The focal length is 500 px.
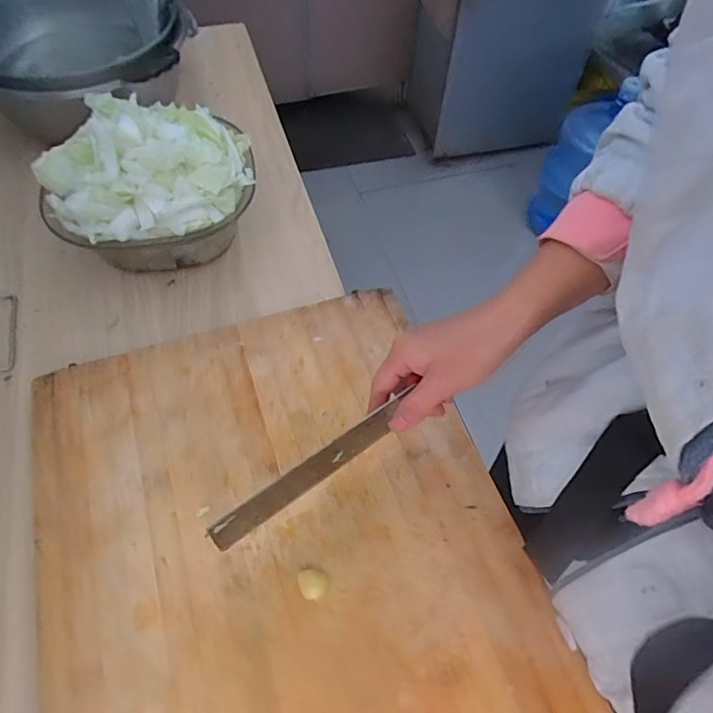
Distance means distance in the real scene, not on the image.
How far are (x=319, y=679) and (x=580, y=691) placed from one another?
0.597ft

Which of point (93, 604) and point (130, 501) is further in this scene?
point (130, 501)

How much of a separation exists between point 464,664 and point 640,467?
188mm

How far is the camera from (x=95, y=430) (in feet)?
1.44

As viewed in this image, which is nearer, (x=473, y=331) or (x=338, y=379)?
(x=473, y=331)

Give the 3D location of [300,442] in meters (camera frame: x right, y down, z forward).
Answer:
(-0.049, 0.075, 0.434)

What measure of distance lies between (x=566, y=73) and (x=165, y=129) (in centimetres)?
160.5

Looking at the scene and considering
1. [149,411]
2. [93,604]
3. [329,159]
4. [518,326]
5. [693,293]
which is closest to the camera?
[693,293]

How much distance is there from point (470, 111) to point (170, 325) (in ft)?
4.72

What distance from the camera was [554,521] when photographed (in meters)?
0.35

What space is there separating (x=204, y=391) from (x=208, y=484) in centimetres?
9.1

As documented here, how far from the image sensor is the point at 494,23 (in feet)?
4.57

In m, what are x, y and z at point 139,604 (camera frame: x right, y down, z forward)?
(-0.161, 0.183, 0.369)

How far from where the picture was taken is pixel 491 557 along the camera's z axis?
39.4cm

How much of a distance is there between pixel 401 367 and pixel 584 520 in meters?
0.16

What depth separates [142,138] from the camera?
48.3 centimetres

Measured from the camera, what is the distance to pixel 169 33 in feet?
2.06

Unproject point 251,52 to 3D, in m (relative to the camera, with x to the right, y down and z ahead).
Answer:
(-0.163, -0.472, 0.774)

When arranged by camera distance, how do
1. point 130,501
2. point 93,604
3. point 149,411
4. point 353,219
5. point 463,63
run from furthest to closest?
1. point 353,219
2. point 463,63
3. point 149,411
4. point 130,501
5. point 93,604

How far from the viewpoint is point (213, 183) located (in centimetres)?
50.4

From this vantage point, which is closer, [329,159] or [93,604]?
[93,604]

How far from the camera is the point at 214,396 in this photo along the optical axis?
46.1cm

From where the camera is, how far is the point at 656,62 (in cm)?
30.2
